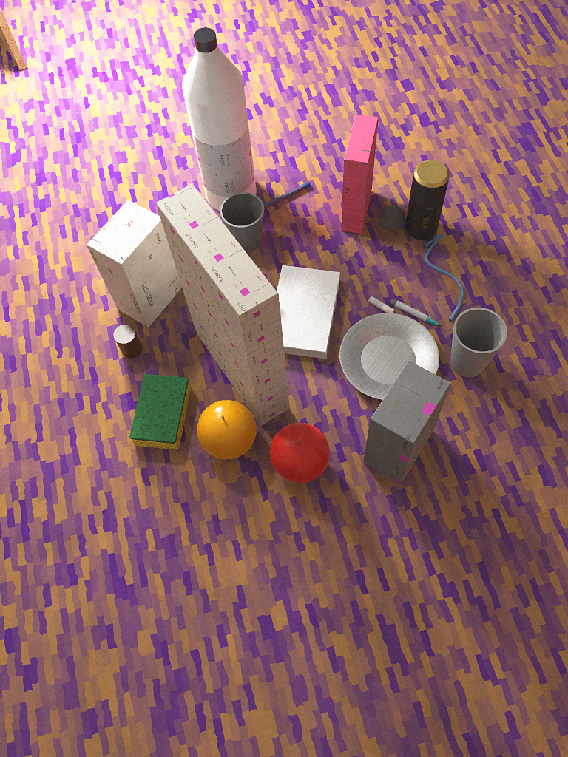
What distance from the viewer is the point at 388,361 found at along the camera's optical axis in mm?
1071

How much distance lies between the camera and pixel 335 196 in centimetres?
122.0

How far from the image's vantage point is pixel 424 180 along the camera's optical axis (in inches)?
41.53

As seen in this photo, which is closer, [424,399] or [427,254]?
[424,399]

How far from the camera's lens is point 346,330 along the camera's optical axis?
1.103 metres

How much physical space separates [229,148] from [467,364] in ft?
1.575

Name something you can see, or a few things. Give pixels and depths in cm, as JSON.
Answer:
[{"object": "box", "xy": [404, 421], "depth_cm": 86.2}, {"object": "cylinder", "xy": [128, 341], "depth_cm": 105.8}]

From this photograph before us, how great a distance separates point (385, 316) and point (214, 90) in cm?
40.7

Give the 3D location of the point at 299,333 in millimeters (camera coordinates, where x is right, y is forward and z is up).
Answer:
(23, 1079, 69)

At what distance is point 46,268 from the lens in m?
1.181

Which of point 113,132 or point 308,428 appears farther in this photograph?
point 113,132

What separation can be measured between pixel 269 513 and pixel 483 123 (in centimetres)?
79.8

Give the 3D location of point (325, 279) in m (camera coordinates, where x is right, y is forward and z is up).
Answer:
(0.065, 1.119, 0.154)

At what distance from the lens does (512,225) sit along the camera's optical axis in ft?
3.855

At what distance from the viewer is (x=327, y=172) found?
1243 mm

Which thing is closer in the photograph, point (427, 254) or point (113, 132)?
point (427, 254)

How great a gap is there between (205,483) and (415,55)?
35.98 inches

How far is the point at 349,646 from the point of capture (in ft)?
2.956
